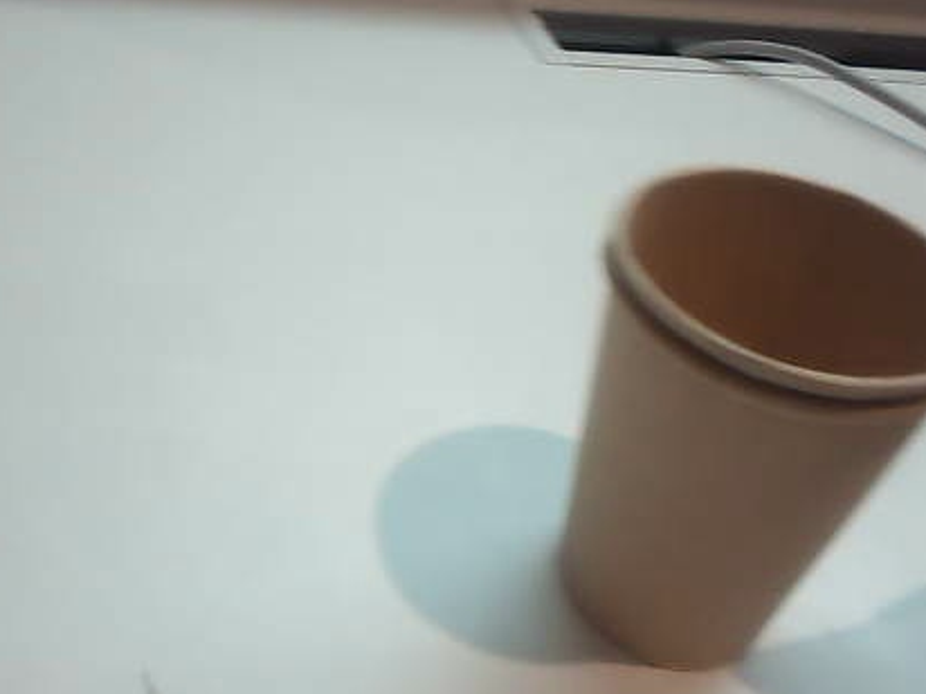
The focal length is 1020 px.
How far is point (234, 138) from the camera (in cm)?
40.9
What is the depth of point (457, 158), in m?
0.425
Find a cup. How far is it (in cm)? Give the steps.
Pixel: (785, 331)
Opposite edges: (564, 573), (870, 205)
Apparent span = sqrt((870 - 564)^2 + (573 - 205)^2) = 479 px
True span ≈ 11.0 cm
Distance = focal length * true span / apparent span = 1020 * 11.0 / 479 = 23.4 cm
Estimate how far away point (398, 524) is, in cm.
26.5
